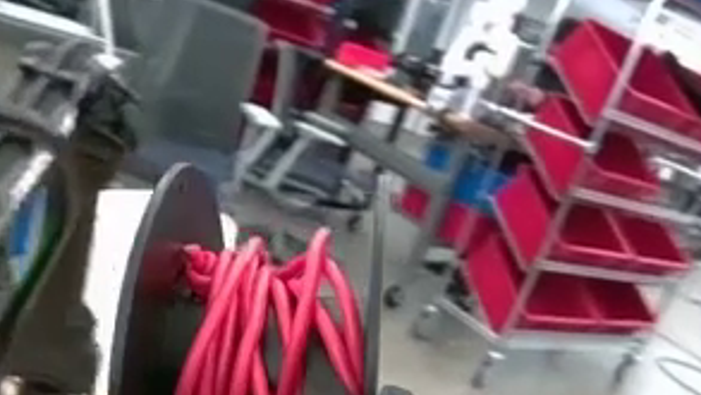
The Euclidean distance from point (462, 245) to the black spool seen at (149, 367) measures 3.61 m.
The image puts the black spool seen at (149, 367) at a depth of 0.12 m.
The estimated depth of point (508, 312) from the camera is 3.33 m.
